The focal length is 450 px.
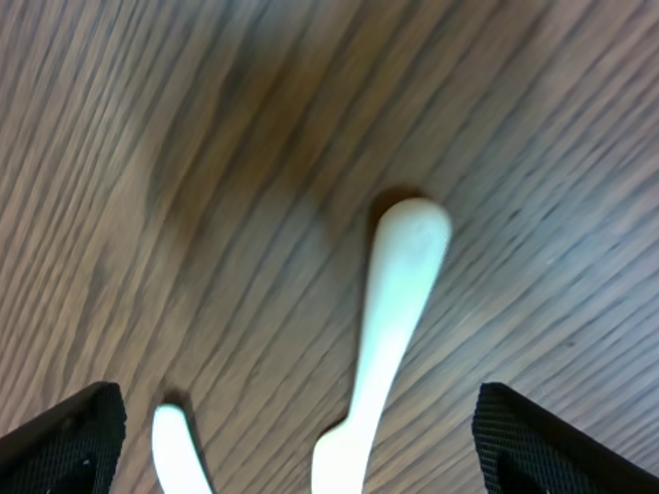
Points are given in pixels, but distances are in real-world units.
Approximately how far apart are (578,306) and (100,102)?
0.550ft

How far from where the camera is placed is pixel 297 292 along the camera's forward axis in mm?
155

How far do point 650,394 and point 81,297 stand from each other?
21.3 centimetres

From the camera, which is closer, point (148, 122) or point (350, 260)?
point (148, 122)

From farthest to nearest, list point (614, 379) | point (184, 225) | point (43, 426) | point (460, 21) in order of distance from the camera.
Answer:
1. point (614, 379)
2. point (184, 225)
3. point (460, 21)
4. point (43, 426)

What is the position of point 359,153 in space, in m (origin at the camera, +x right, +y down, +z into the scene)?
(0.009, -0.028, 0.135)

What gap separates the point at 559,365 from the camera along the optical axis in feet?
0.555

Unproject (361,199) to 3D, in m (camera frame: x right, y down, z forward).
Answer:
(0.010, -0.015, 0.141)

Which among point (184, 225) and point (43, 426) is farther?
point (184, 225)

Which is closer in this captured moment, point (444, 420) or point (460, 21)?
point (460, 21)

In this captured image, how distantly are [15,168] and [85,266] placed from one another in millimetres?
39

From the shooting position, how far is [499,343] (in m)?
0.165

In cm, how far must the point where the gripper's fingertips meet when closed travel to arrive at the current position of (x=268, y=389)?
8.4

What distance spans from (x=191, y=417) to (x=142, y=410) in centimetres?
2.1

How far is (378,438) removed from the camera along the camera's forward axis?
185 mm

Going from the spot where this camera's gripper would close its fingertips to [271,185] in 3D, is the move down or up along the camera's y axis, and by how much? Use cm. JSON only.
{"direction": "up", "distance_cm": 5.4}

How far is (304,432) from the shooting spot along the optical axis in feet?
0.604

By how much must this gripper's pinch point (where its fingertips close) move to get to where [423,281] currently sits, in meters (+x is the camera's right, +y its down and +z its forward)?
(0.039, -0.023, 0.054)

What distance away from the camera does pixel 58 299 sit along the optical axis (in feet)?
0.512

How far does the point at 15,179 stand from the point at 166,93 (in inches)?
2.37

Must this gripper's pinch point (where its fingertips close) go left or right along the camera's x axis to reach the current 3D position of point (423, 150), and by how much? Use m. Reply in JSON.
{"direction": "right", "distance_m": 0.036}

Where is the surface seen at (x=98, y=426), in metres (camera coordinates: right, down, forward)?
(-0.044, 0.034, 0.081)

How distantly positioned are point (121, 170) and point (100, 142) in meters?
0.010

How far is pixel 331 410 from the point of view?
0.179 metres

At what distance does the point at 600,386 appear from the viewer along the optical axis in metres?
0.173

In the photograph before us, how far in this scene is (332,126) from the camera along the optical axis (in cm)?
13.1

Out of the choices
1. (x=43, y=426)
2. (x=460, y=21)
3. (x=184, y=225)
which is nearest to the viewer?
(x=43, y=426)
